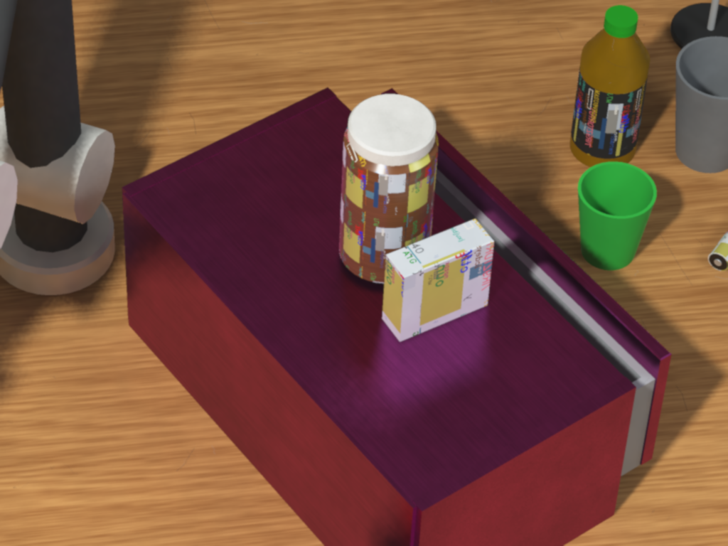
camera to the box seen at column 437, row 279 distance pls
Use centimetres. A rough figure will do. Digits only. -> 209
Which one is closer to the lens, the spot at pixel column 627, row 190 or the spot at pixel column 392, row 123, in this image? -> spot at pixel column 392, row 123
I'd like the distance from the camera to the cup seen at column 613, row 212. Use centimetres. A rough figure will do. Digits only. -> 243
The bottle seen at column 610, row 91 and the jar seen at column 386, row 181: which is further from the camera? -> bottle
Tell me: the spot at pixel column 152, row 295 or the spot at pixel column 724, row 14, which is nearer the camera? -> spot at pixel column 152, row 295
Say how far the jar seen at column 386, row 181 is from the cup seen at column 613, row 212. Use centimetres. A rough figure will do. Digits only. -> 41
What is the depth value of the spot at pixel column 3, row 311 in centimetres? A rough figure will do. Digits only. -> 235
